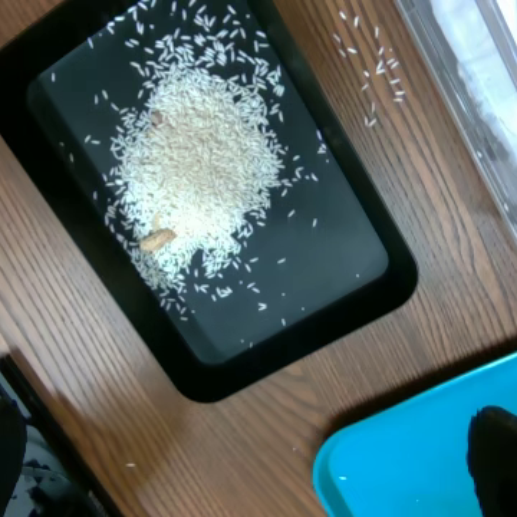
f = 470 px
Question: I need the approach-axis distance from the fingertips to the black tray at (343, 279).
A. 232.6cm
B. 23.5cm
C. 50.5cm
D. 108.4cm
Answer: B.

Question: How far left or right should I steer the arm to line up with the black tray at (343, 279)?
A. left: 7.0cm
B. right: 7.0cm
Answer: B.

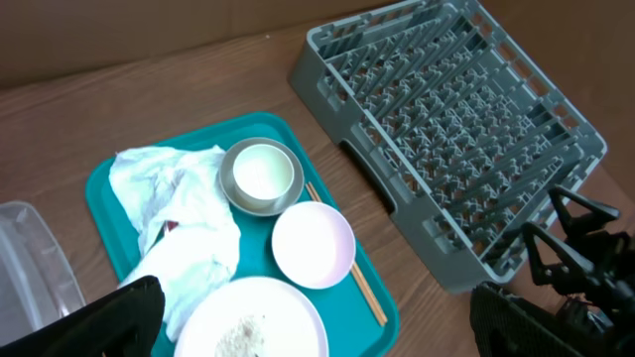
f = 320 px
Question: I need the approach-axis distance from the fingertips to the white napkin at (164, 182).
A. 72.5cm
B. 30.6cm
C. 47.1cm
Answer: B.

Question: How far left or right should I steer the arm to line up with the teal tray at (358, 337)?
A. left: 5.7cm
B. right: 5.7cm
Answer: B.

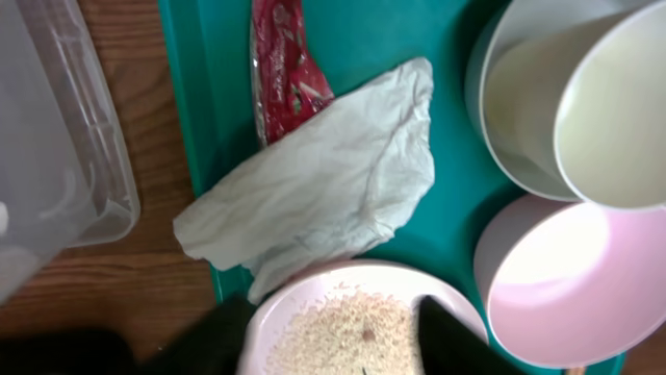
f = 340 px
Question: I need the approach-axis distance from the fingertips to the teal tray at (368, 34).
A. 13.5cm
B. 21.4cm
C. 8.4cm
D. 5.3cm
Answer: A.

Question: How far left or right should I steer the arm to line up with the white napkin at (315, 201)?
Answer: Left: 1.0cm

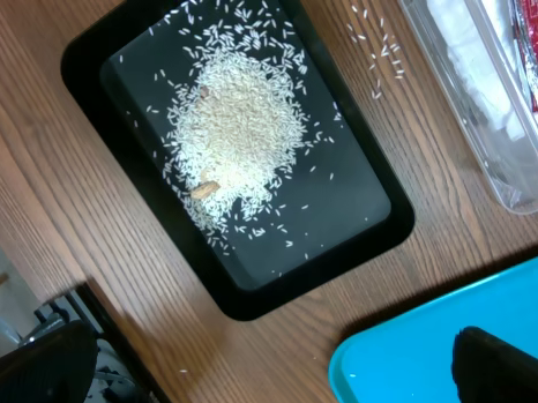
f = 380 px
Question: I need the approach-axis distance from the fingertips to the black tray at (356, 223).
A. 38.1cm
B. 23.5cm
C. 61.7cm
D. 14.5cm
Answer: B.

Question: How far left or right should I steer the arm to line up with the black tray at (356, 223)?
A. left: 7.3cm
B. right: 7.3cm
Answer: B.

